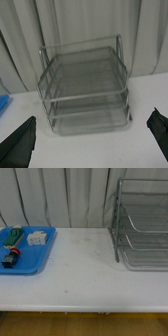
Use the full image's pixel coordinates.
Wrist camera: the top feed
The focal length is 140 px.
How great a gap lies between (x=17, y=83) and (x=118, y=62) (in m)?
0.525

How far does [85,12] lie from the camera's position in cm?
55.0

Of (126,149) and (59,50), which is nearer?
(126,149)

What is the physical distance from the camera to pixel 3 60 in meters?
0.627

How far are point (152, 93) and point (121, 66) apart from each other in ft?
0.807

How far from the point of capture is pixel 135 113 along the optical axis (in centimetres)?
50.2

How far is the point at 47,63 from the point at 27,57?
16.3cm

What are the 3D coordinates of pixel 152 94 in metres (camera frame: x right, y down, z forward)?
(0.276, 0.042, 0.577)

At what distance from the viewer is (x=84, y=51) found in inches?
24.84

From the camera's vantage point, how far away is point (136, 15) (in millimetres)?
567

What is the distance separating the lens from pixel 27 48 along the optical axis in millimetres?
611

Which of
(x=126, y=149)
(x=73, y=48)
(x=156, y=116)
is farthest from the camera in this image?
(x=73, y=48)

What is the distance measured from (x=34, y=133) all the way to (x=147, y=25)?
24.44 inches

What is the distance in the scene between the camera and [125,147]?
1.296 ft

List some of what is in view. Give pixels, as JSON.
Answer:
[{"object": "rack", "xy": [86, 85]}]

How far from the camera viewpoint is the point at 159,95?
1.848 ft

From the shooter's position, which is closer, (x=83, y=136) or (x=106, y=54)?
(x=83, y=136)

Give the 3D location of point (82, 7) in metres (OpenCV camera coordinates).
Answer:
(-0.008, -0.296, 0.540)
